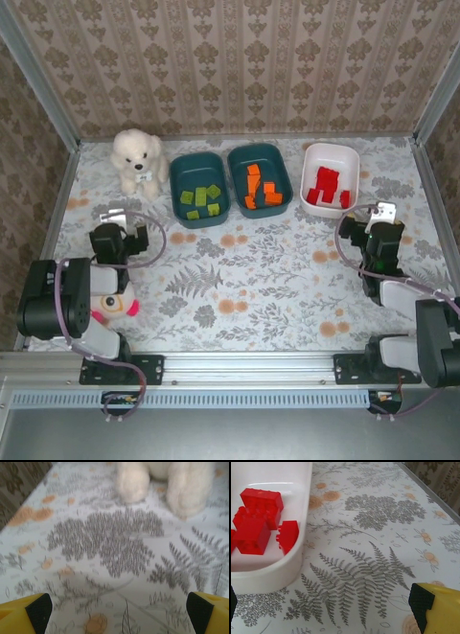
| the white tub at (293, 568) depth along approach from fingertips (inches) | 3 |
